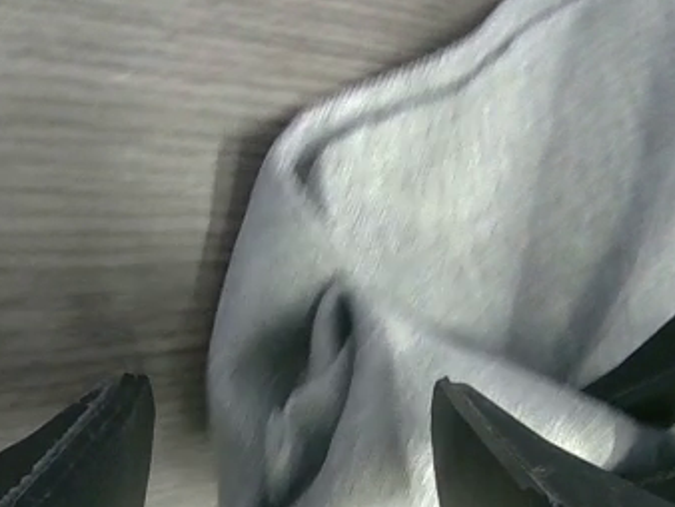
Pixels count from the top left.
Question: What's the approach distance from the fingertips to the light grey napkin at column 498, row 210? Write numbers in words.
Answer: Six centimetres.

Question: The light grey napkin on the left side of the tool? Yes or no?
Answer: No.

